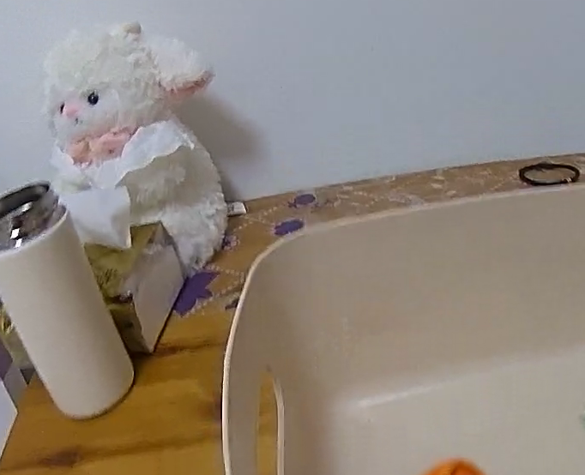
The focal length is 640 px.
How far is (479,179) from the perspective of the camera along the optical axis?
2.009ft

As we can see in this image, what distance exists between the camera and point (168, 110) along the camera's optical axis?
1.782ft

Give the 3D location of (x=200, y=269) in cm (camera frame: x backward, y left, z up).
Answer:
(-55.5, 8.0, -2.6)

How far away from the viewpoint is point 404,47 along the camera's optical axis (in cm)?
59.2

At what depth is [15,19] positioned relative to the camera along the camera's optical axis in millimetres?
566

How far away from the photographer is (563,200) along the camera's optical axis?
1.042 feet

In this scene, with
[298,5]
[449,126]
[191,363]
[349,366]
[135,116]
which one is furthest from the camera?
[449,126]

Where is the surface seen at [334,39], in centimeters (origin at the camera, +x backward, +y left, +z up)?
(-59.0, -3.3, 18.9)

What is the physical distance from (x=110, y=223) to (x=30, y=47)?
248 millimetres

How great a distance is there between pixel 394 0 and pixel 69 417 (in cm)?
44.8

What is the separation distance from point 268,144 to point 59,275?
311mm

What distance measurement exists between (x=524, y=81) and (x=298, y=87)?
0.732 feet

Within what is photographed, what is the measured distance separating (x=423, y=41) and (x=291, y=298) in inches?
14.26

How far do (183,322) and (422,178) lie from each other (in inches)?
11.22

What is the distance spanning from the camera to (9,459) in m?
0.40

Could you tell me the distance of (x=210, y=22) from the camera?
580mm

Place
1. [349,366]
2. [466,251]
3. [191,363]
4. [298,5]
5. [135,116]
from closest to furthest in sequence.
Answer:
[466,251] → [349,366] → [191,363] → [135,116] → [298,5]

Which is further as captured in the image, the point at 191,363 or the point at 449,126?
the point at 449,126

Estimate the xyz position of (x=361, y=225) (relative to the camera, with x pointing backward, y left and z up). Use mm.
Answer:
(-325, -35, 6)

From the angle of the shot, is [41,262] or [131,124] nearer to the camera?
[41,262]

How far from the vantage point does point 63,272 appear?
0.38 meters

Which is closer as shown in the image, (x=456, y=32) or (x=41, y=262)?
(x=41, y=262)

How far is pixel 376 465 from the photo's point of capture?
327 millimetres
